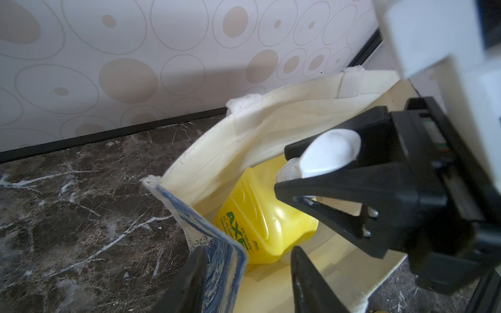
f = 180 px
L/R of the bag @ 207,180 w.r.t. gripper	left
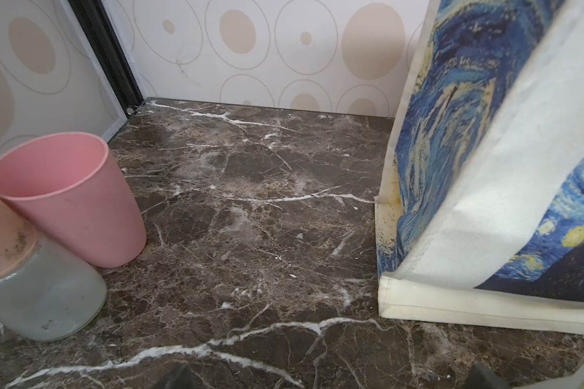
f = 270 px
L/R of the cork-topped jar @ 23,278 w.r.t. gripper	left
